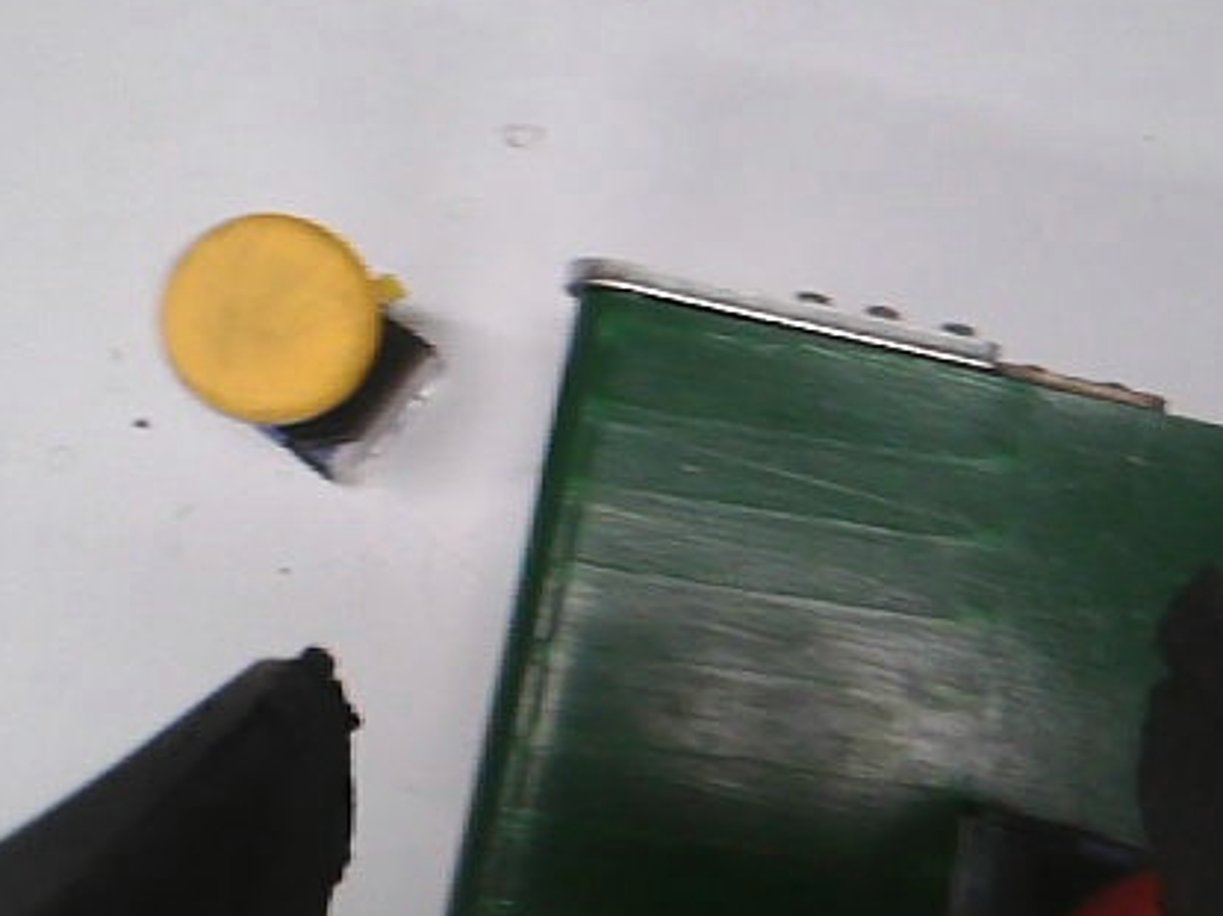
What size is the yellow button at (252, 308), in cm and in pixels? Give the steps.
Physical size ≈ 3.9 cm
Opposite edges: (173, 269), (368, 366)
Size in the image = √((368 − 173)² + (366 − 269)²) = 218 px
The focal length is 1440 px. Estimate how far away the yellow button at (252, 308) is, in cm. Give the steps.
Depth = focal length × physical size ÷ size in the image = 1440 × 3.9 ÷ 218 = 25.8 cm
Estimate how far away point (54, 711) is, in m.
0.313
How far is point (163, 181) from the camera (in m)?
0.334
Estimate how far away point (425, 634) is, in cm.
32.0
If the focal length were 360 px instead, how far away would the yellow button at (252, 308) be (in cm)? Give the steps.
Depth = focal length × physical size ÷ size in the image = 360 × 3.9 ÷ 218 = 6.4 cm
